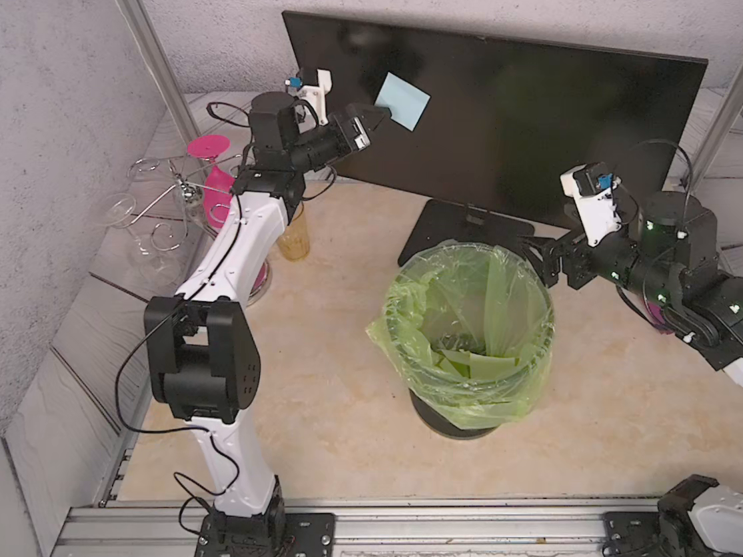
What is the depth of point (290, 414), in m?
0.874
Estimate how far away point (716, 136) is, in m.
1.135
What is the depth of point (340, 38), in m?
0.849
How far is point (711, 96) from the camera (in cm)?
108.4
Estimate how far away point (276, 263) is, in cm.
108.1
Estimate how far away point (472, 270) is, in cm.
80.4
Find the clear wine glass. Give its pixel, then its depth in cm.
(116, 212), 80.8 cm
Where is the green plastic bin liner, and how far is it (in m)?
(467, 329), 0.876 m
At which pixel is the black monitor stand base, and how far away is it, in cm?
(440, 221), 114.0 cm
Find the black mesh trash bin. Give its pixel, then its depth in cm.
(424, 420), 85.8 cm
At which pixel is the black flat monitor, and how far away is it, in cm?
(485, 129), 108.5 cm
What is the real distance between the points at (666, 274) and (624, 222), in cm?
11.0
